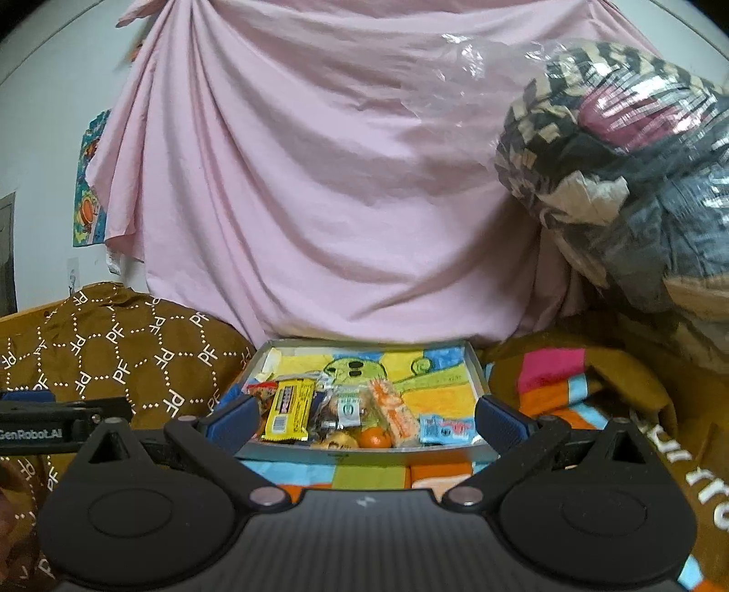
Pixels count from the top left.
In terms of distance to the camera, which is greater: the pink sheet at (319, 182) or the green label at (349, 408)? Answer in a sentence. In this photo, of the pink sheet at (319, 182) and the green label at (349, 408), the more distant one is the pink sheet.
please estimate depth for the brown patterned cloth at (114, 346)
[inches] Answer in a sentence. In camera coordinates, the brown patterned cloth at (114, 346) has a depth of 15.9 in.
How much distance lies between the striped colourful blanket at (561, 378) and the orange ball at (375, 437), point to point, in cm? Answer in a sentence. The distance from the striped colourful blanket at (561, 378) to the orange ball at (375, 437) is 22.9 cm.
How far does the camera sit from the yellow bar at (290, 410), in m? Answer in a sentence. The range from the camera to the yellow bar at (290, 410) is 0.395 m.
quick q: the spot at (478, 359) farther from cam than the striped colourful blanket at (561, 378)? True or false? True.
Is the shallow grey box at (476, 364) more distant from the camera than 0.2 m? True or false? True.
